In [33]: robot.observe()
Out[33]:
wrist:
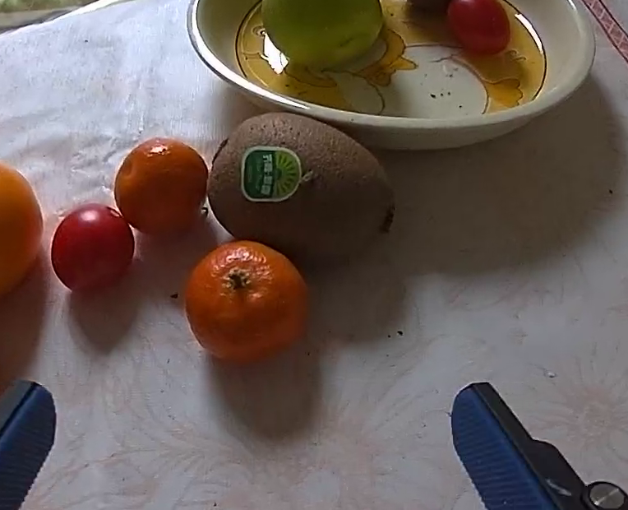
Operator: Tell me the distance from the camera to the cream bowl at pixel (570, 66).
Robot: Close to 19.2 centimeters.
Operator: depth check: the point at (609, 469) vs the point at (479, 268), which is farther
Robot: Farther: the point at (479, 268)
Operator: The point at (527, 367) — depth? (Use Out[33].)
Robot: About 15.7 centimeters.
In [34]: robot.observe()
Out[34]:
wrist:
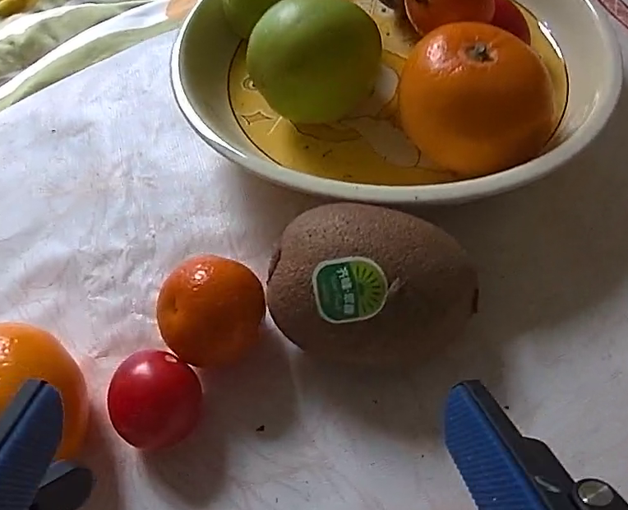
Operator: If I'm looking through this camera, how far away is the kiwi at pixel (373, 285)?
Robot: Maybe 13.8 centimeters.
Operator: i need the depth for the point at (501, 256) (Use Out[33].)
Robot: 17.9 centimeters from the camera.
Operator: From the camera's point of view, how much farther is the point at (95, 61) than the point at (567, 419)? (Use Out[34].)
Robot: I'd say 40.5 centimeters.
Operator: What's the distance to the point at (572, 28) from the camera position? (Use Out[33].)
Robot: Its depth is about 20.8 centimeters.
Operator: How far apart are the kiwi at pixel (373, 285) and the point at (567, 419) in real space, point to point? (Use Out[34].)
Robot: Roughly 8.2 centimeters in a straight line.
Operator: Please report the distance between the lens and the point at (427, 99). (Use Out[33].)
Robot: It's 21.5 centimeters away.
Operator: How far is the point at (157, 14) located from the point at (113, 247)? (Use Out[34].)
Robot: That's roughly 50.1 centimeters.
